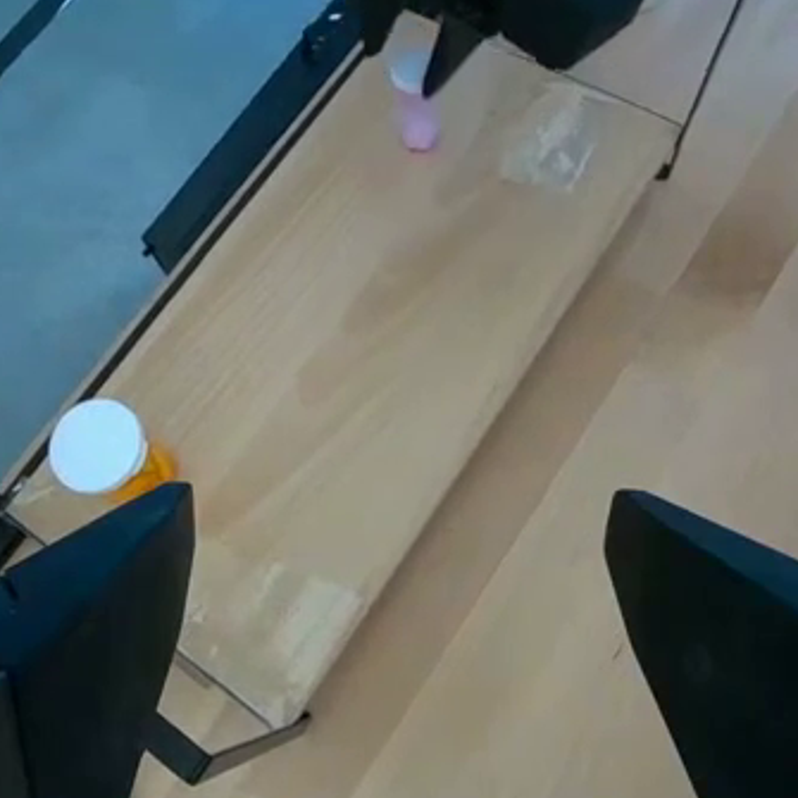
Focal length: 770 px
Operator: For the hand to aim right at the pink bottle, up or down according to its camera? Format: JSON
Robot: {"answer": "up"}
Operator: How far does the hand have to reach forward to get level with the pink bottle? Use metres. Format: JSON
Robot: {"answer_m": 0.378}
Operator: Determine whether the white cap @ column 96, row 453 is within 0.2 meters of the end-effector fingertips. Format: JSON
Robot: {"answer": false}
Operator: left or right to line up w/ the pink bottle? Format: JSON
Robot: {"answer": "right"}
